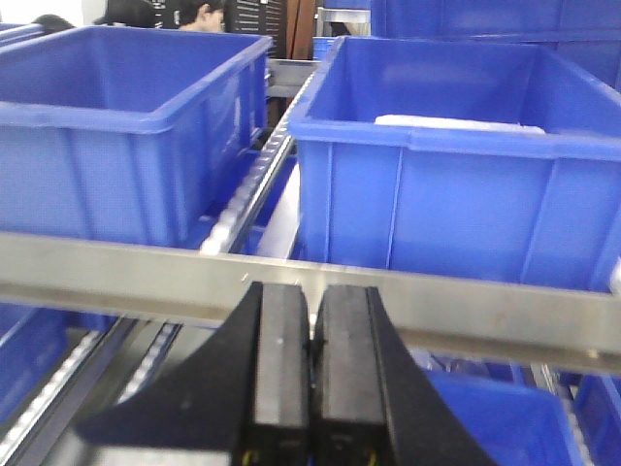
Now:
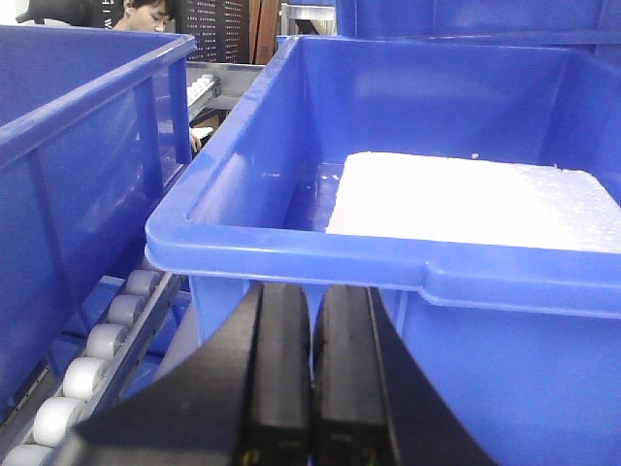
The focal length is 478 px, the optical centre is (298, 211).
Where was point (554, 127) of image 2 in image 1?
[527, 102]
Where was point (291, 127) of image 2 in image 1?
[339, 98]
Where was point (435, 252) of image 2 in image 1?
[415, 128]
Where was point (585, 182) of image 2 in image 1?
[535, 131]
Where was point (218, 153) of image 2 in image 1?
[311, 98]
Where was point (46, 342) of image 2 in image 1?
[200, 214]
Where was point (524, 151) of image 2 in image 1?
[506, 121]
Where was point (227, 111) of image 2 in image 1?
[278, 97]
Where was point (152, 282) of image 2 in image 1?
[251, 193]
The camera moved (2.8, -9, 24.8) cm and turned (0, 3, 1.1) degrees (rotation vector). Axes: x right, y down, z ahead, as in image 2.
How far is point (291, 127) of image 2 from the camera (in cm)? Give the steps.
Match in image 1: (339, 98)
Lens distortion: small
With the camera's turn undone = (339, 98) rotated by (0, -3, -1.1) degrees = (312, 98)
Disparity in y = 98 - 127 = -29 px
Pixels from centre = 98 - 211 = -113 px
Depth = (focal length * move down - pixels from centre * move ahead) / disparity = (478 * (-9) - (-113) * 24.8) / (-29) = (-4302 - (-2802.4)) / (-29) = -1499.6 / (-29) = 51.7 cm
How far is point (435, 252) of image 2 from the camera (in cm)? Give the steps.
Match in image 1: (415, 128)
Lens distortion: small
With the camera's turn undone = (415, 128) rotated by (0, -3, -1.1) degrees = (387, 127)
Disparity in y = 127 - 252 = -125 px
Pixels from centre = 127 - 211 = -84 px
Depth = (focal length * move down - pixels from centre * move ahead) / disparity = (478 * (-9) - (-84) * 24.8) / (-125) = (-4302 - (-2083.2)) / (-125) = -2218.8 / (-125) = 17.8 cm
